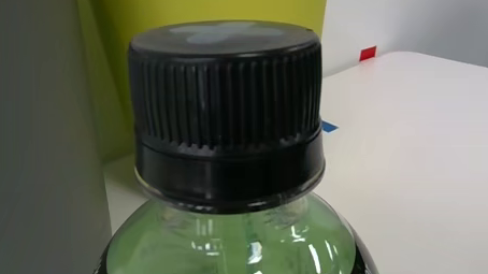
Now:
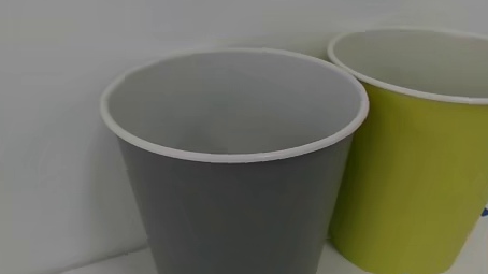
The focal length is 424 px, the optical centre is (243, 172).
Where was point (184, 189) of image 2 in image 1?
out of view
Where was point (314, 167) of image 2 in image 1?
out of view
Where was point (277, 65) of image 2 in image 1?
out of view
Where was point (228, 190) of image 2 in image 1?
out of view
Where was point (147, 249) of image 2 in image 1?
out of view
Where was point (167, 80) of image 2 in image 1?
out of view
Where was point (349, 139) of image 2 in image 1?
out of view
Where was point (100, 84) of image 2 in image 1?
out of view
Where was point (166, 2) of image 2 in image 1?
out of view
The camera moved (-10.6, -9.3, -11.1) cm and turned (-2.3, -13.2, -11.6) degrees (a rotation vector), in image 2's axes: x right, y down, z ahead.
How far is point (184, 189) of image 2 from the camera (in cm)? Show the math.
In image 1: out of view, so can't triangulate
Depth ~ 28.2 cm
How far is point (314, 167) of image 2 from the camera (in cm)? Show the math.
In image 1: out of view, so can't triangulate
Depth ~ 27.9 cm
